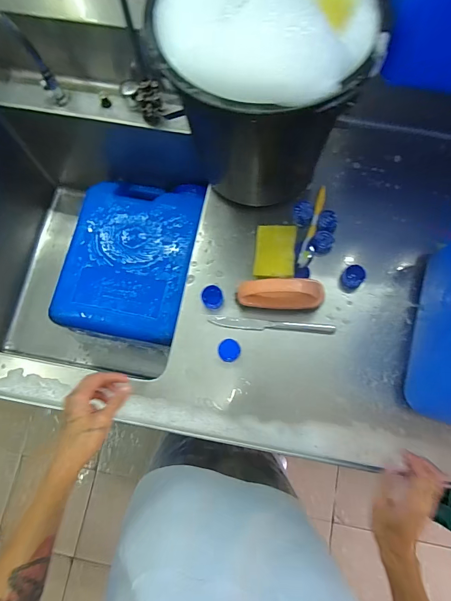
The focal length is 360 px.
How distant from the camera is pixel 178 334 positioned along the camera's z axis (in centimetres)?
63.3

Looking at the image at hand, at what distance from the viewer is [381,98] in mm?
712

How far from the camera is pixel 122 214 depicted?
84.9 cm

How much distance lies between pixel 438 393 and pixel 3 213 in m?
1.00

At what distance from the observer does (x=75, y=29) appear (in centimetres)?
73.7

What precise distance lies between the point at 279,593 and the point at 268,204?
0.62 m

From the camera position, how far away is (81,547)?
1.22 metres

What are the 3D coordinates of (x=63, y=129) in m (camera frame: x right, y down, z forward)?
(-0.428, -0.450, 0.973)

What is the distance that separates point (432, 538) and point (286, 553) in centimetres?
117.5

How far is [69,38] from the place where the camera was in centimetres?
74.5

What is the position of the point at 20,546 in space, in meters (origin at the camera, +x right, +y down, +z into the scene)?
(-0.212, 0.255, 0.360)

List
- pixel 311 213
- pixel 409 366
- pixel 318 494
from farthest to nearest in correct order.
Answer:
pixel 318 494 > pixel 311 213 > pixel 409 366

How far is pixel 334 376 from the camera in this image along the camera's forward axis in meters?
0.61

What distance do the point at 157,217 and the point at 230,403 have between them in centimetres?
47.4

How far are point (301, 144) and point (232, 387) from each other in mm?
432

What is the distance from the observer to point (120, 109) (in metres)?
0.76

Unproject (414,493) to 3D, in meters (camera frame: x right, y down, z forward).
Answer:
(0.253, 0.258, 0.458)

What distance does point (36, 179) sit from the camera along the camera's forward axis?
3.144 feet

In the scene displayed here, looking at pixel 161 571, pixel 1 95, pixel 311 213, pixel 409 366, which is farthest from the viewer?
pixel 1 95

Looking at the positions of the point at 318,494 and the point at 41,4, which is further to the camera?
the point at 318,494

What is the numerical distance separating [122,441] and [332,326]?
100.2cm

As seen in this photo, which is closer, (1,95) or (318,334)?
(318,334)

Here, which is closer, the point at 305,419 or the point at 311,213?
the point at 305,419
